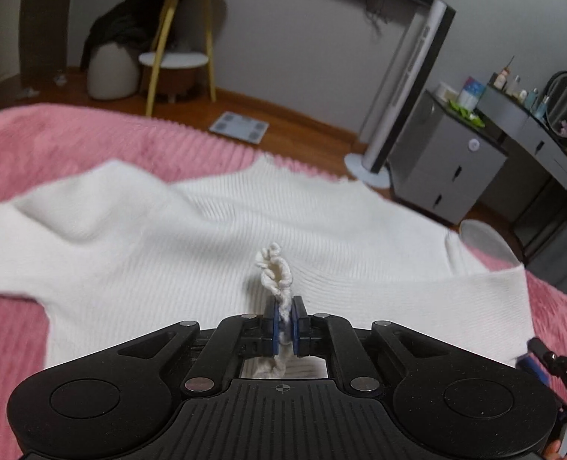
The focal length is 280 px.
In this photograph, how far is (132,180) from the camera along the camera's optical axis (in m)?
0.21

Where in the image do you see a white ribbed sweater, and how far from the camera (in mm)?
(243, 228), 220 mm

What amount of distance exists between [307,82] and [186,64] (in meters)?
0.68

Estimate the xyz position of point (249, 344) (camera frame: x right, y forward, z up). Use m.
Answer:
(-0.012, 0.096, -0.042)

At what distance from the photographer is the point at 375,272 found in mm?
247

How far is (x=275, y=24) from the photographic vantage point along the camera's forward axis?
4.067 feet

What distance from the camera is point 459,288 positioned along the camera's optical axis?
265 mm

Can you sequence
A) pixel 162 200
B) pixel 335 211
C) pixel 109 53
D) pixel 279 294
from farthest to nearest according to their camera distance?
pixel 109 53 → pixel 335 211 → pixel 162 200 → pixel 279 294

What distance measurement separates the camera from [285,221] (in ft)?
0.80

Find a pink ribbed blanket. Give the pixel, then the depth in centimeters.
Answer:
(56, 138), 26.2 centimeters

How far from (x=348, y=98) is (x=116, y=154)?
4.867 ft

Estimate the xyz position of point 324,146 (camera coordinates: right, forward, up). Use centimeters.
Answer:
(22.4, 149.6, 46.0)

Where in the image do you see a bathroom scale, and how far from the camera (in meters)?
(240, 127), 1.381 meters

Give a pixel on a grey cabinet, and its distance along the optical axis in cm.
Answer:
(446, 168), 110.8 cm

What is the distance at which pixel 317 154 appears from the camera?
1.42 metres

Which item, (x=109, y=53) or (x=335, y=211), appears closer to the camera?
(x=335, y=211)

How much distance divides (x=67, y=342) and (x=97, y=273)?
0.193 feet

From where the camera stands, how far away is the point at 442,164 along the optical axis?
110.3cm

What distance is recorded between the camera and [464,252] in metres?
0.31

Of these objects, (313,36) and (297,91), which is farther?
(297,91)

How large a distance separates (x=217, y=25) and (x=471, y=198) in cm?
166.8
